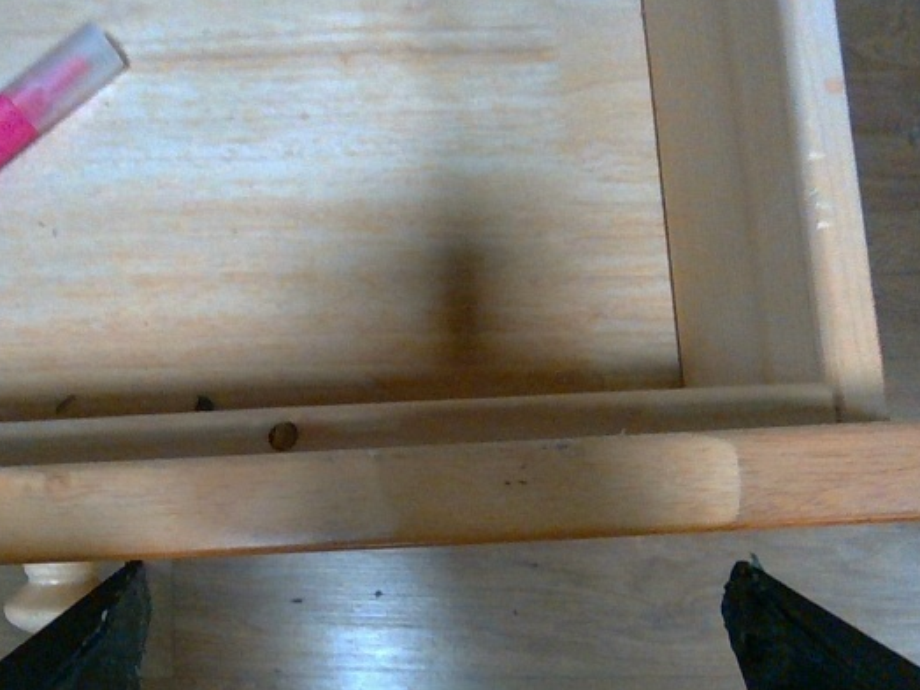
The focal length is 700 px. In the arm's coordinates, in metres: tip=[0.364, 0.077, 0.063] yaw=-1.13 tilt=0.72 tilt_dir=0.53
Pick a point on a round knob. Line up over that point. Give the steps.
Round knob: at (51, 597)
Going straight down, the gripper lands at: (415, 564)
Offset right in the picture ≈ -0.084 m
Offset up in the picture ≈ -0.008 m
Picture right, in the arm's axes = (cos(yaw), sin(yaw)) = (cos(-1.13), sin(-1.13)) = (0.427, -0.904)
Picture up, in the arm's axes = (-sin(yaw), cos(yaw)) = (0.904, 0.427)
Move = offset right × picture right + offset up × picture up = -0.084 × (0.427, -0.904) + (-0.008) × (0.904, 0.427) = (-0.043, 0.073) m
New position = tip + move = (0.364, 0.077) + (-0.043, 0.073) = (0.321, 0.150) m
Length of the move = √((-0.043)² + 0.073²) = 0.085 m
Lined up already (within 0.02 m)? 0.085 ≥ 0.02, so no
